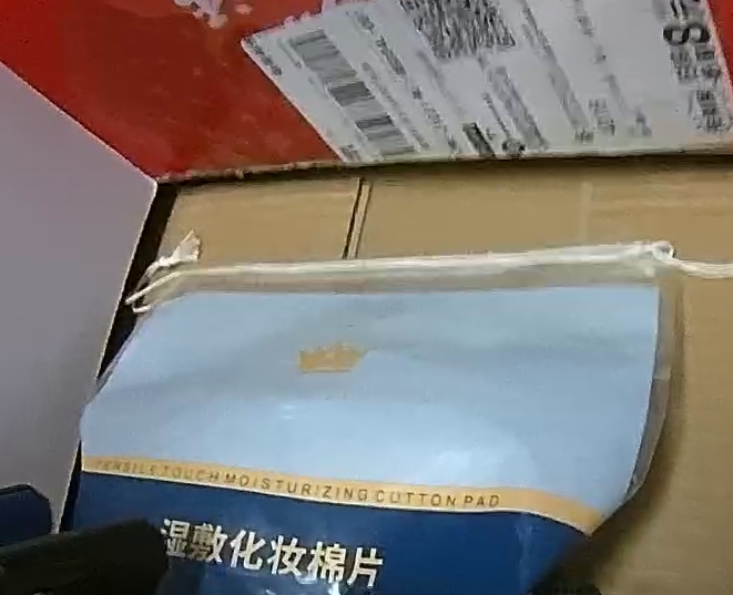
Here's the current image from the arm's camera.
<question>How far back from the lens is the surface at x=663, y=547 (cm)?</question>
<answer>About 19.1 centimeters.</answer>
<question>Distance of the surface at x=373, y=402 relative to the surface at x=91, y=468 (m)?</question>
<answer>approx 0.085 meters</answer>
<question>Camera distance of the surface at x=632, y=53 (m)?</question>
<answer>It's about 0.201 meters away.</answer>
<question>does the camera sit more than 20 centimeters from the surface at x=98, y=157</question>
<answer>yes</answer>
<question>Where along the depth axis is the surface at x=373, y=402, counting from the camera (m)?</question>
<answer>Somewhere near 0.200 meters.</answer>
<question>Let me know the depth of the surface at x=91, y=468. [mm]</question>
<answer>Maybe 221 millimeters.</answer>
